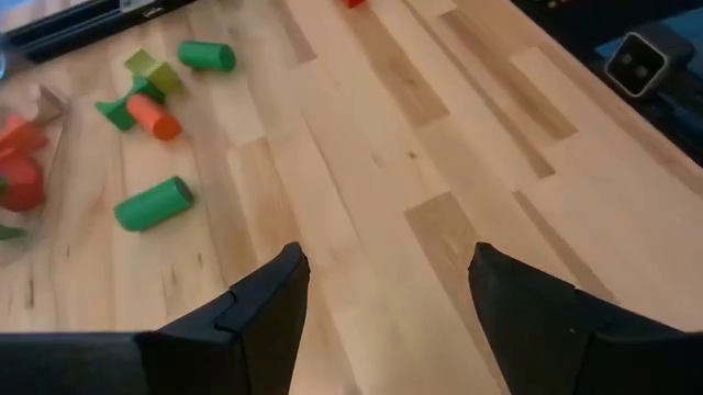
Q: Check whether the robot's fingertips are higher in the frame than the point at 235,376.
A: Yes.
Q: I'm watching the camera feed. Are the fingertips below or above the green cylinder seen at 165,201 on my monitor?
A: In the shot, the fingertips are below the green cylinder seen at 165,201.
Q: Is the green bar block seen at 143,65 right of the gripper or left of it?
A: Pretty sure it's left.
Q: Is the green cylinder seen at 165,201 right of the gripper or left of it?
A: Pretty sure it's left.
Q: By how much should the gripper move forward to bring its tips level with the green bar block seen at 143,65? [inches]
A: That'd be 13.8 inches.
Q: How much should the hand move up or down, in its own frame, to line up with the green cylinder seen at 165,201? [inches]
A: It's 2.2 inches down.
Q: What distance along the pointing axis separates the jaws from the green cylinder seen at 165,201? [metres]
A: About 0.208 metres, forward only.
